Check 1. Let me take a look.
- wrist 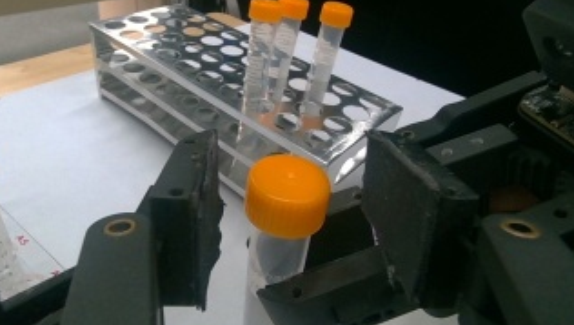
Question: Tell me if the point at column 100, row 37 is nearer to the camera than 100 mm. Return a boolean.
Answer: false

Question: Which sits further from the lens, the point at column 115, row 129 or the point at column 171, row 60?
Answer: point at column 115, row 129

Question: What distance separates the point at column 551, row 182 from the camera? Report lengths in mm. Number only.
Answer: 127

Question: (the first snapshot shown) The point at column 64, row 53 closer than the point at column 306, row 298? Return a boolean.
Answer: false

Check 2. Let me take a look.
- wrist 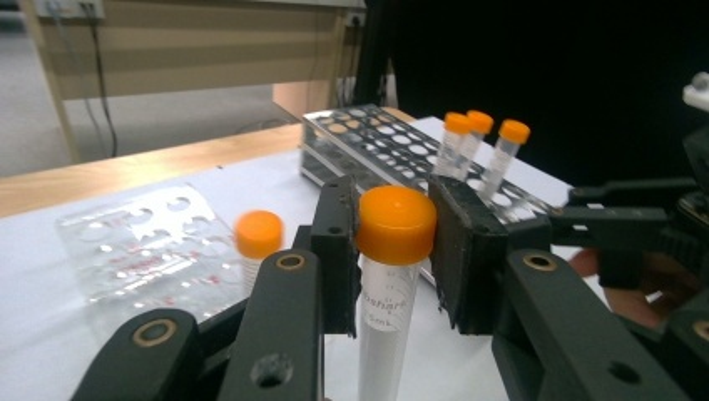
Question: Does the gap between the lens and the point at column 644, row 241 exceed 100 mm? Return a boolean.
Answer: true

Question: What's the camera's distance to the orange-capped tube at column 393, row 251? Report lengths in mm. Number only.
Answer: 97

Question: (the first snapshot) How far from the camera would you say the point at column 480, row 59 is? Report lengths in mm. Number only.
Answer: 1005

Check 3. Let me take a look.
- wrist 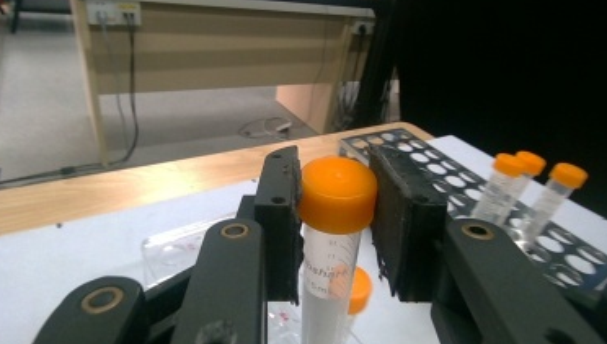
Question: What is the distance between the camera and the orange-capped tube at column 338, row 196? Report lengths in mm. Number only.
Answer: 95

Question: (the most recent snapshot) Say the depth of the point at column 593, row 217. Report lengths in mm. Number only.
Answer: 471

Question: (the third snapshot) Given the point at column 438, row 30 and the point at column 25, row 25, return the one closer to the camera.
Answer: point at column 438, row 30

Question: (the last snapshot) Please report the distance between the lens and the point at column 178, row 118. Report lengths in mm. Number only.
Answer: 2066

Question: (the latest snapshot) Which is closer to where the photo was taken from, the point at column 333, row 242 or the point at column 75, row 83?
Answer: point at column 333, row 242

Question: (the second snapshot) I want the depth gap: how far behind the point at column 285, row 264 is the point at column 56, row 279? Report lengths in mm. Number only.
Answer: 184

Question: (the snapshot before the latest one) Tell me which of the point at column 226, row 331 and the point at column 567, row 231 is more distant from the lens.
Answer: point at column 567, row 231

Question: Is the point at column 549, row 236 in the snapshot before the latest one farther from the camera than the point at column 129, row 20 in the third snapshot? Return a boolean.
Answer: false

